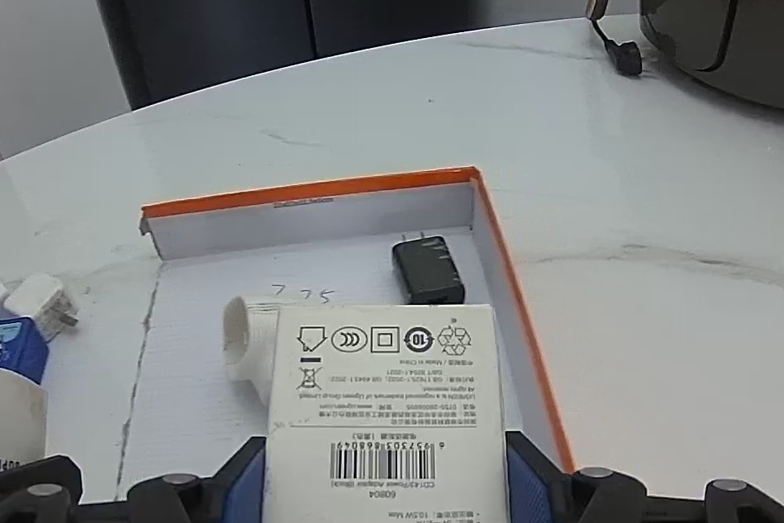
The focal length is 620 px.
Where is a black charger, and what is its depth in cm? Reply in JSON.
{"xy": [430, 270], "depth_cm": 36.9}
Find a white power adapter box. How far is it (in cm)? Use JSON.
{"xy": [387, 425], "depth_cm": 13.4}
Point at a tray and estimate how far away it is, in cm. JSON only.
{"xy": [519, 301], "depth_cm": 31.7}
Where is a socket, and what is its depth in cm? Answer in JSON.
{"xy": [250, 343], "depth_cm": 30.0}
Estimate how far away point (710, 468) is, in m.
0.287
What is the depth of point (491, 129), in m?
0.514
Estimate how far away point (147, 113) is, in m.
0.592
